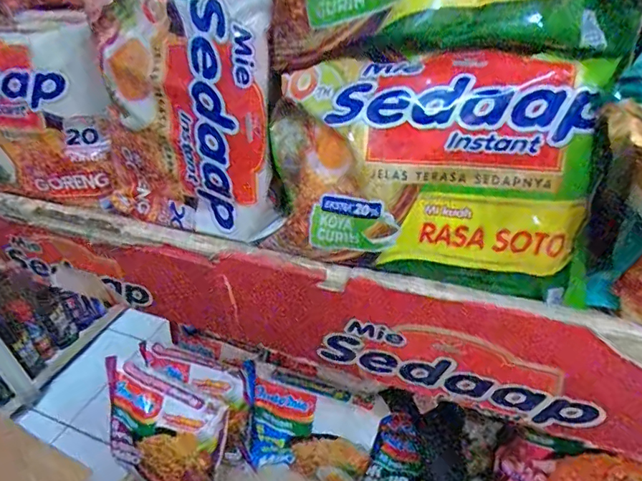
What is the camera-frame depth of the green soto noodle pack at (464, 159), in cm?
19.9
